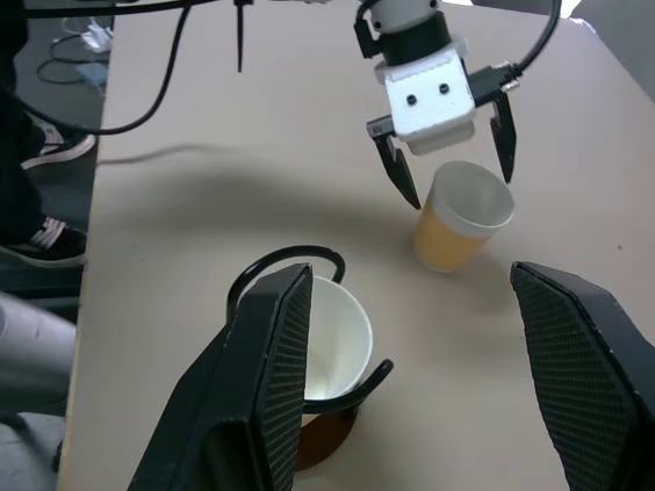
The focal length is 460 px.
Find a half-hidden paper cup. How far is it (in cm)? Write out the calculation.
Position in the image: (470, 203)
Opposite edges: (415, 253), (494, 174)
Size in pixels = sqrt((494 - 415)**2 + (253 - 174)**2) = 112 px
Real size ~ 9.7 cm
Depth = focal length * real size / size in pixels = 460 * 9.7 / 112 = 39.8 cm
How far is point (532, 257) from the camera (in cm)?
44.9
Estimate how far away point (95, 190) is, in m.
0.380
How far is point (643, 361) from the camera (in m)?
0.066
